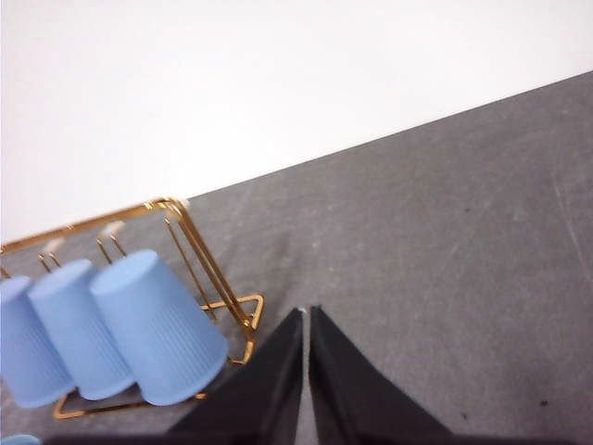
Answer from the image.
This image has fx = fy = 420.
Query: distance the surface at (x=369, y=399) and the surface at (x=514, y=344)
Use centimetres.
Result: around 29 cm
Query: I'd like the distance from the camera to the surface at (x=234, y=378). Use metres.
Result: around 0.08 m
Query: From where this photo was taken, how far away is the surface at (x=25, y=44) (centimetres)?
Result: around 72 cm
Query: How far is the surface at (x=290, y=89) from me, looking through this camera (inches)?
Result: around 28 in
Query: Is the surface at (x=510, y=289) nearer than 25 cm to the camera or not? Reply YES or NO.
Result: NO
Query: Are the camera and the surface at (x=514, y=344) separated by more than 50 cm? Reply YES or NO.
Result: NO
